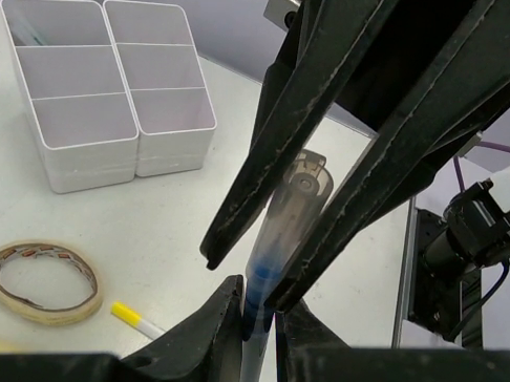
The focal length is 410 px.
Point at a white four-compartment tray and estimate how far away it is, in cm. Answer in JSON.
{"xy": [110, 79], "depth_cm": 45.0}
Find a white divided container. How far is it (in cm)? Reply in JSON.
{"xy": [152, 38], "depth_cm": 49.1}
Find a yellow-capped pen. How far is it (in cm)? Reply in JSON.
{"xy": [122, 311], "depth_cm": 39.7}
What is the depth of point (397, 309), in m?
0.518
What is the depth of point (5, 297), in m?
0.360
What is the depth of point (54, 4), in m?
0.424
